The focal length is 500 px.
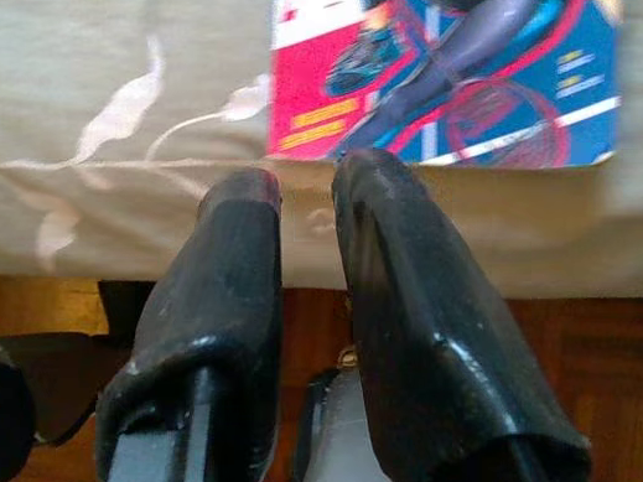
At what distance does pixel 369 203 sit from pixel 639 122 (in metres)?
0.198

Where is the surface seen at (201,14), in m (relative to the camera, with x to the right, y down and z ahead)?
(-0.058, -0.108, 0.226)

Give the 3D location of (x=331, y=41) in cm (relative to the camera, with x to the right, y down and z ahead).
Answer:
(0.4, -9.0, 21.9)

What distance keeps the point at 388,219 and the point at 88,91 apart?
0.712 ft

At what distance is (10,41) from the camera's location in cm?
23.1

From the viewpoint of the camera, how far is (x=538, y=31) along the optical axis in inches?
8.26

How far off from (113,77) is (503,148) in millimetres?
186

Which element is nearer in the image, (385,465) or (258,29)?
(385,465)

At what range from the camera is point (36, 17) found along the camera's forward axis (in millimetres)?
230

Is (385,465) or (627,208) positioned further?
(627,208)

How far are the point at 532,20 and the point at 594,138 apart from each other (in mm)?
57

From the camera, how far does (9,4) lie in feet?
0.753

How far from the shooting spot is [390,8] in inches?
8.45

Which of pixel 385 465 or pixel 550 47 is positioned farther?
pixel 550 47

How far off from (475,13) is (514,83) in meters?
0.035

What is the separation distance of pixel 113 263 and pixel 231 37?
0.464 ft

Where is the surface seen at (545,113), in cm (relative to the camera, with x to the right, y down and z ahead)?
(9.5, -5.5, 21.2)

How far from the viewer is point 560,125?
0.213 metres

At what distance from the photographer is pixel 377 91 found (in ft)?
0.715

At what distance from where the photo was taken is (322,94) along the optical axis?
0.221 meters

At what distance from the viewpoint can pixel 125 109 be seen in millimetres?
234
